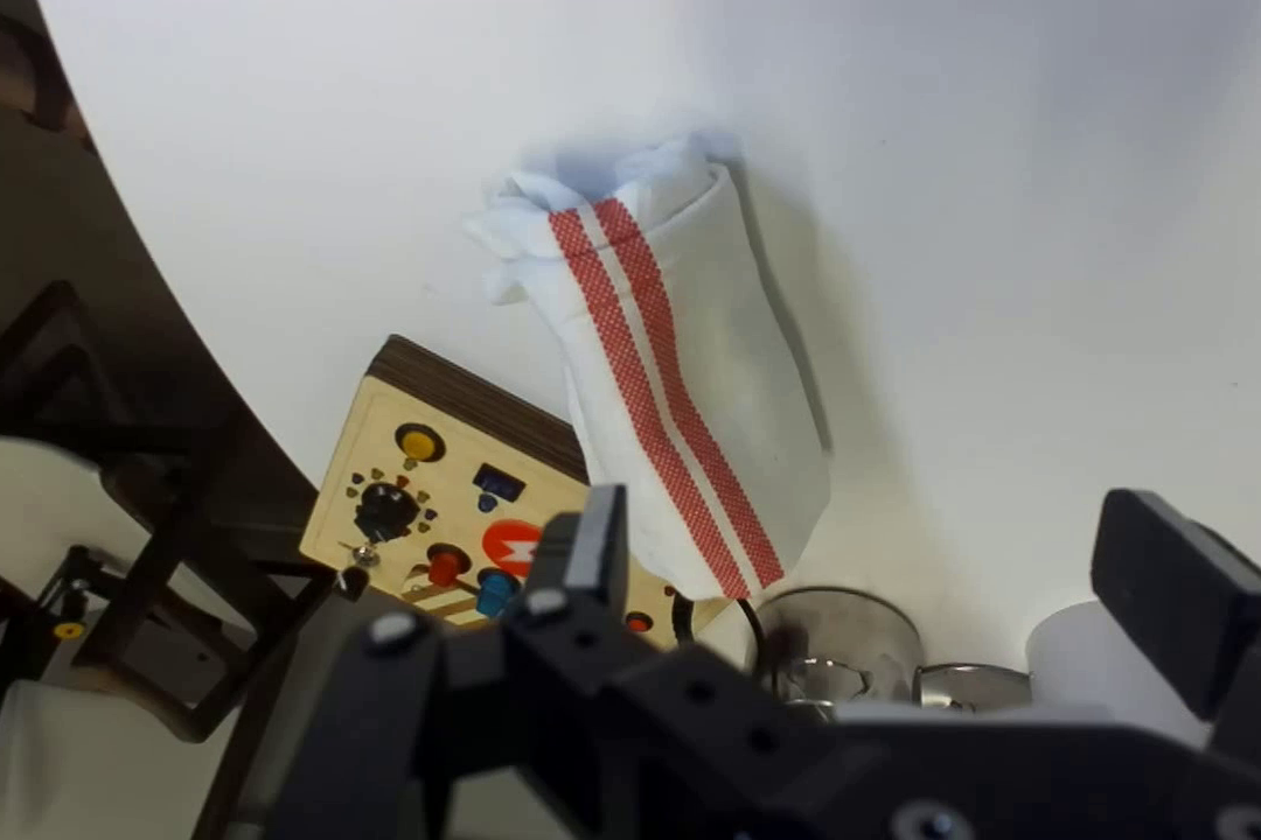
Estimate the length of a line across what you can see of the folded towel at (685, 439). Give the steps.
Actual size ≈ 17.6 cm
Edge pixels: (592, 153), (738, 599)
Size in pixels = √((738 - 592)² + (599 - 153)²) = 469 px
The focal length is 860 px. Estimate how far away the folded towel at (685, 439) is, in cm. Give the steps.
Distance from the camera = focal length · actual size / size in pixels = 860 · 17.6 / 469 = 32.3 cm
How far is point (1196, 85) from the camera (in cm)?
26.2
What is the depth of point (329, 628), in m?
1.749
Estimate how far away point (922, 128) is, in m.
0.285
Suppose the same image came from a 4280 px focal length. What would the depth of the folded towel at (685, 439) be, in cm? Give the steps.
Distance from the camera = focal length · actual size / size in pixels = 4280 · 17.6 / 469 = 160.6 cm
